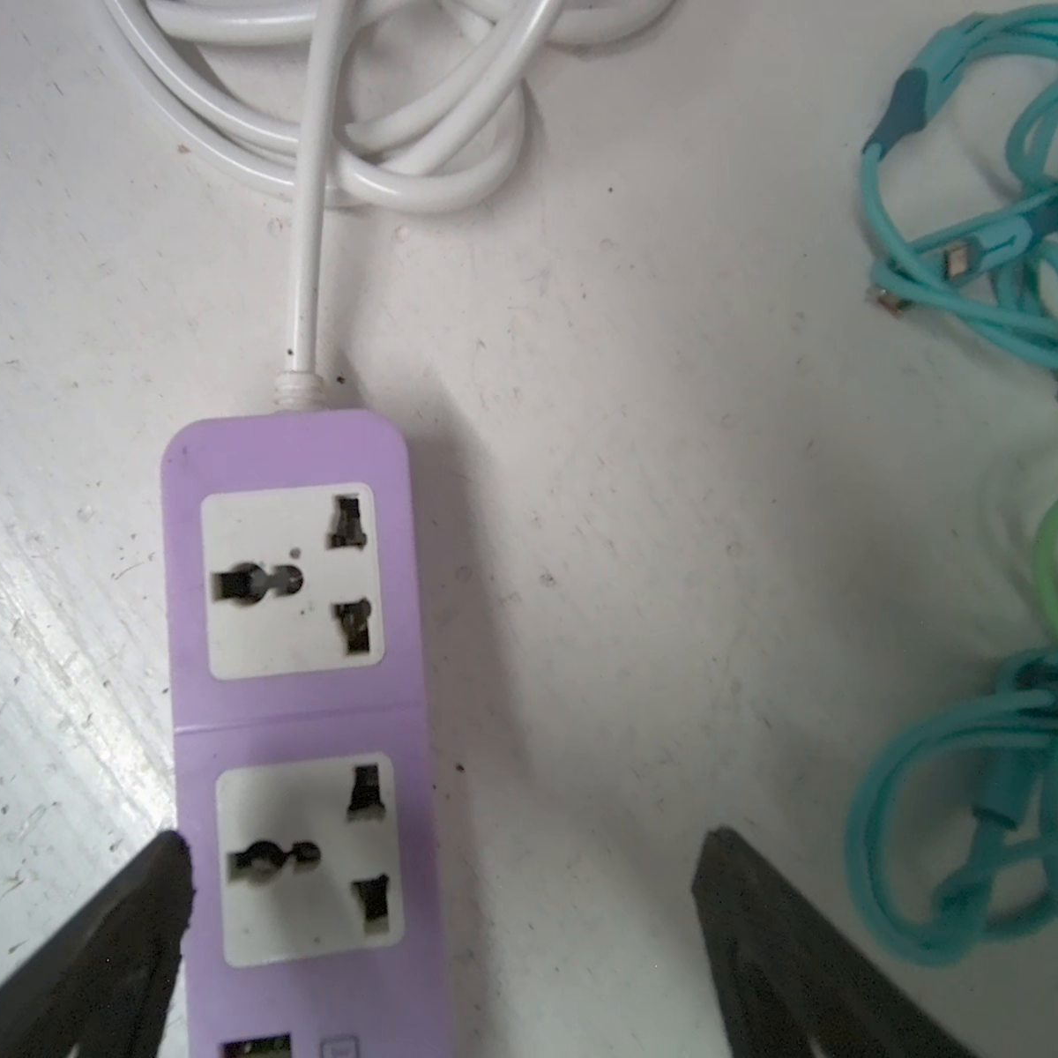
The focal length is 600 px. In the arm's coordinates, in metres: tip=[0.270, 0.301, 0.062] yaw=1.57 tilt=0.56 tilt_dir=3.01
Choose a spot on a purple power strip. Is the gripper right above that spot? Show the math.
Purple power strip: pixel (294, 713)
Where the gripper would land: (433, 806)
Offset right in the image ≈ -0.028 m
Offset up in the image ≈ 0.018 m
Image right, in the arm's axes = (cos(yaw), sin(yaw)) = (cos(1.57), sin(1.57)) = (0.001, 1.000)
Image up, in the arm's axes = (-sin(yaw), cos(yaw)) = (-1.000, 0.001)
Move = offset right * image right + offset up * image up = -0.028 * (0.001, 1.000) + 0.018 * (-1.000, 0.001) = (-0.018, -0.028) m
New position = tip + move = (0.270, 0.301) + (-0.018, -0.028) = (0.252, 0.273) m
Length of the move = sqrt((-0.018)^2 + (-0.028)^2) = 0.033 m
Lined up (within 0.02 m)? 0.033 >= 0.02, so no
